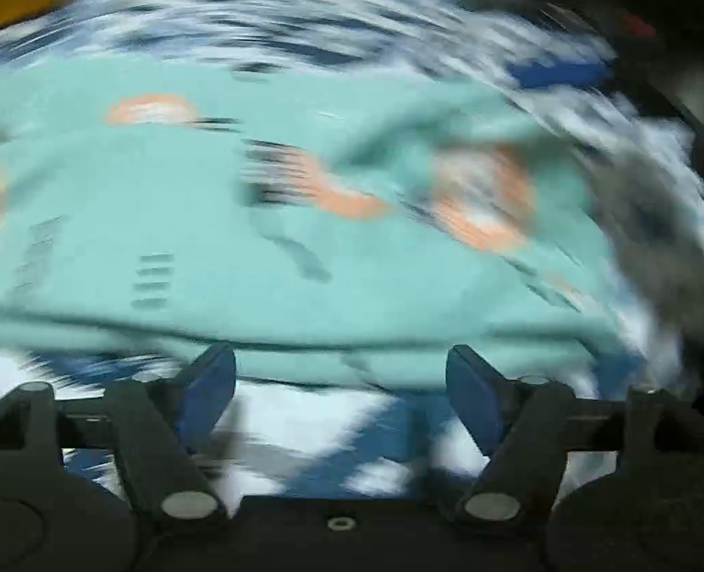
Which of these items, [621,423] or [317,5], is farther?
[317,5]

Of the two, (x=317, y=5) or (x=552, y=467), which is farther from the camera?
(x=317, y=5)

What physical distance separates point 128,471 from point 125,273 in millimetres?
134

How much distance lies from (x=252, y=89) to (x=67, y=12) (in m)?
0.283

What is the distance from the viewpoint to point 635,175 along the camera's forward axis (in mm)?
324

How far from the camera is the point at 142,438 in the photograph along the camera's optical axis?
0.256 feet

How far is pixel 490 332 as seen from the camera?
0.208 m

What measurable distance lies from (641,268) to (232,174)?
0.229 metres

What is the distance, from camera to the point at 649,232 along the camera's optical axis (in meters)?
0.287

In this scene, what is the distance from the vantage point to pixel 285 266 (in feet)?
0.655

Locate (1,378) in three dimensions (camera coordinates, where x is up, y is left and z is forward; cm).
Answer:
(-4.0, 13.6, 16.5)

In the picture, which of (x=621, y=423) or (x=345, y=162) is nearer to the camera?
(x=621, y=423)

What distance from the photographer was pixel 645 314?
24.3 cm

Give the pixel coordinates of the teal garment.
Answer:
[216,241]

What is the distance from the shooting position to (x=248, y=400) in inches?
7.45

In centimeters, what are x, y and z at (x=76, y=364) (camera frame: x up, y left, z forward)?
(-3.3, 10.6, 17.7)

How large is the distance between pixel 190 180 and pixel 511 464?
184 millimetres

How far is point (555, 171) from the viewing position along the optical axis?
10.77 inches
